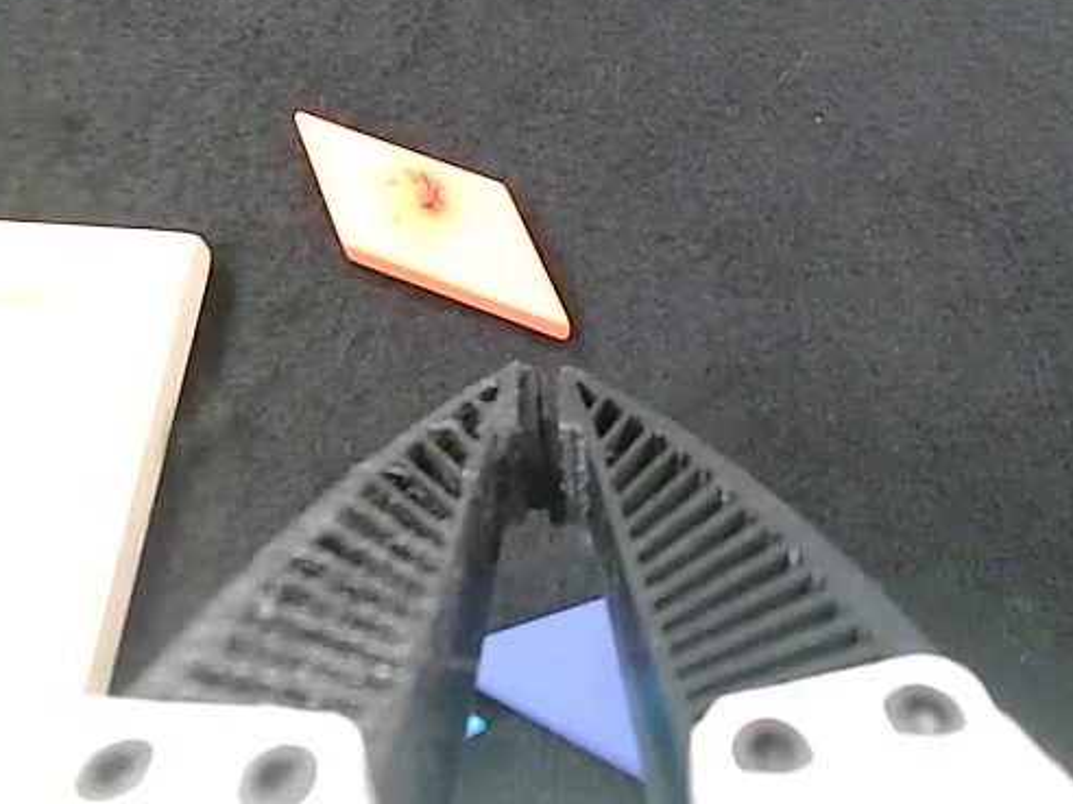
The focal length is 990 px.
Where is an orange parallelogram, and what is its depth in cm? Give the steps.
Position in the image: (430, 221)
Endpoints: (410, 282), (455, 166)
Apparent span = sqrt((455 - 410)^2 + (282 - 166)^2) = 124 px
Actual span: about 2.6 cm
Depth = focal length * actual span / apparent span = 990 * 2.6 / 124 = 20.8 cm
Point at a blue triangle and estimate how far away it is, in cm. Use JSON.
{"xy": [561, 674], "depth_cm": 16.1}
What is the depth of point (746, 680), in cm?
8.6
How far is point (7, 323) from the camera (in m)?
0.19
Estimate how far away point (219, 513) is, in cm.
17.8
